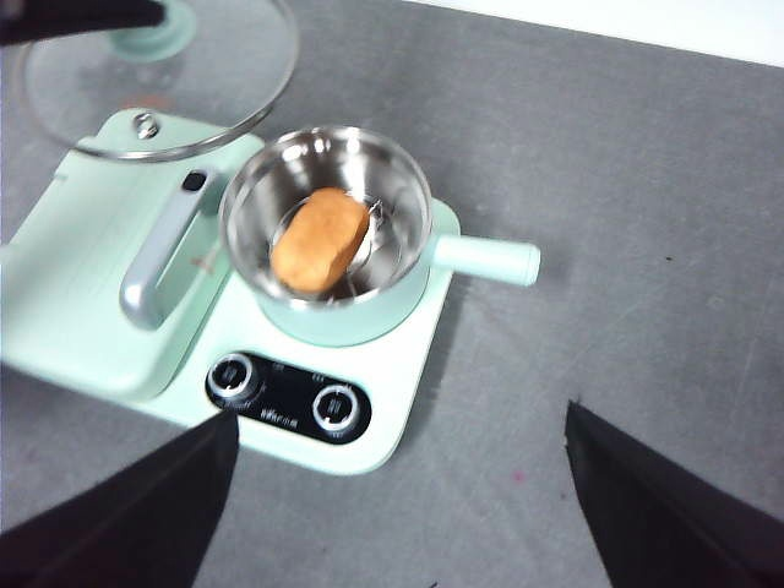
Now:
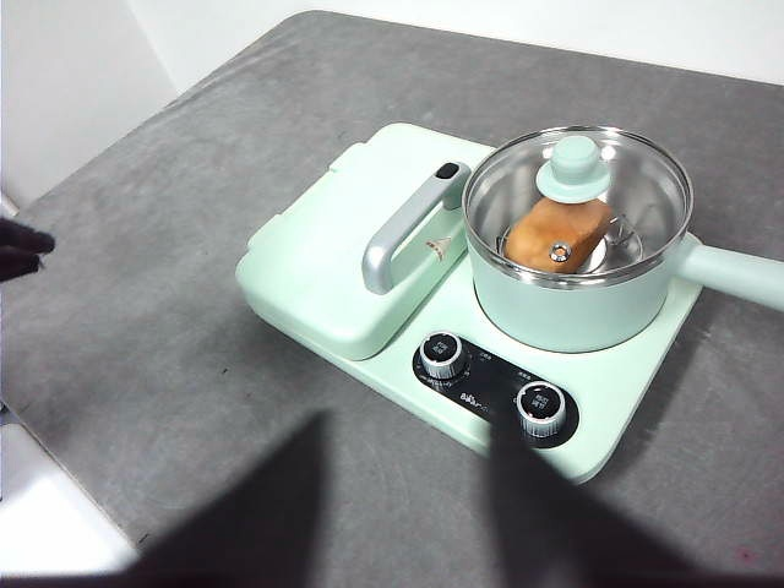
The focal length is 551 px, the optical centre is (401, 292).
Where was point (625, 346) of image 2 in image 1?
[402, 326]
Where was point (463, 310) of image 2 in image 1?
[246, 322]
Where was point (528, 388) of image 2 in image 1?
[322, 397]
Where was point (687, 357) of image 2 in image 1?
[456, 313]
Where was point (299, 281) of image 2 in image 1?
[52, 331]
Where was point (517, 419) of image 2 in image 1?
[317, 425]
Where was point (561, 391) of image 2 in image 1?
[351, 389]
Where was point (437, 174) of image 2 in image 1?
[184, 186]
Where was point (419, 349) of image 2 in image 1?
[208, 380]
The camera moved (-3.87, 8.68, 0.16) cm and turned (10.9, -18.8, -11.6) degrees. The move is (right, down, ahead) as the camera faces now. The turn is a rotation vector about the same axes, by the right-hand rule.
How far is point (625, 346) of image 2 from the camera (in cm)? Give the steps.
Same point in image 1: (402, 326)
Lens distortion: small
Corrected for the turn = (402, 326) rotated by (-10.9, 18.8, 11.6) degrees = (573, 458)
Disparity in y = 458 - 346 = 112 px
Pixels from centre = 458 - 292 = 166 px
Depth = (focal length * move down - pixels from centre * move ahead) / disparity = (551 * 8.68 - 166 * 0.16) / 112 = (4782.68 - 26.56) / 112 = 4756.12 / 112 = 42.5 cm
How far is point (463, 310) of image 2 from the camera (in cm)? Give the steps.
Same point in image 1: (246, 322)
Lens distortion: small
Corrected for the turn = (246, 322) rotated by (-10.9, 18.8, 11.6) degrees = (415, 413)
Disparity in y = 413 - 310 = 103 px
Pixels from centre = 413 - 292 = 121 px
Depth = (focal length * move down - pixels from centre * move ahead) / disparity = (551 * 8.68 - 121 * 0.16) / 103 = (4782.68 - 19.36) / 103 = 4763.32 / 103 = 46.2 cm
